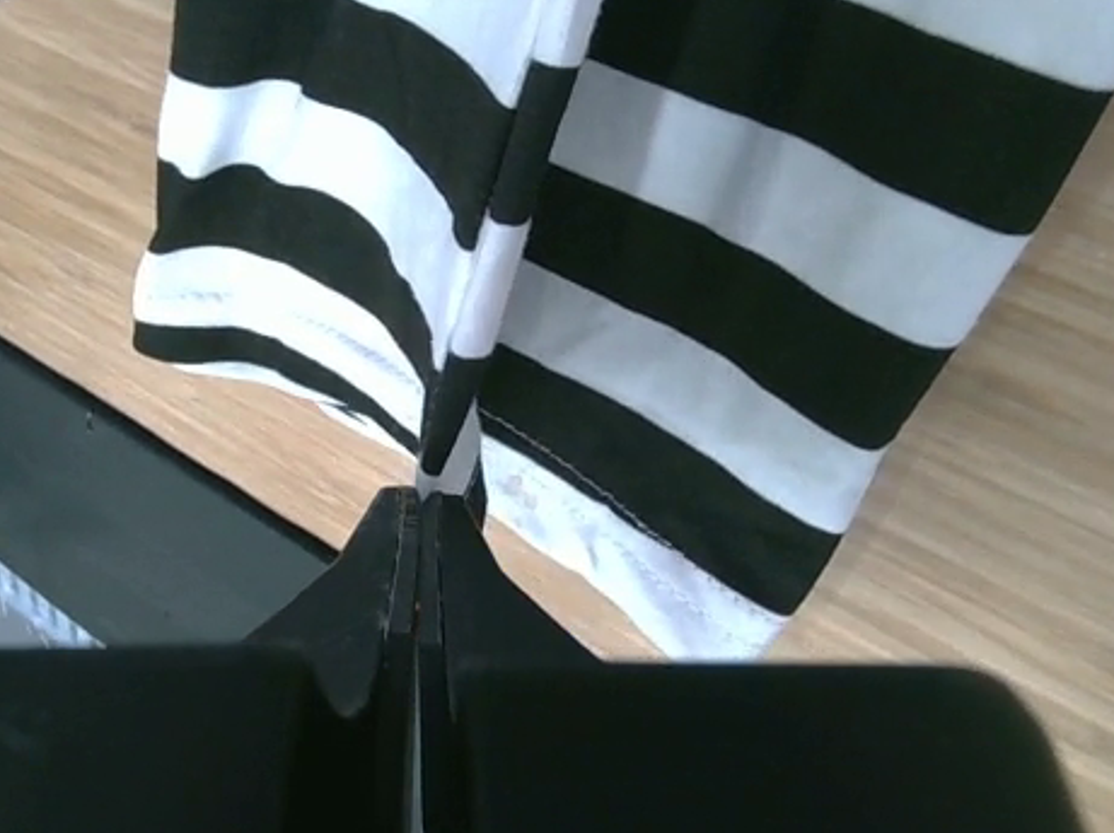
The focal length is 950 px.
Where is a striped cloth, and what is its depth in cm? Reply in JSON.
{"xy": [610, 155], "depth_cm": 15.1}
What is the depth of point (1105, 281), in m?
0.127
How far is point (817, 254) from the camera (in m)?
0.141
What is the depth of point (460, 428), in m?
0.155
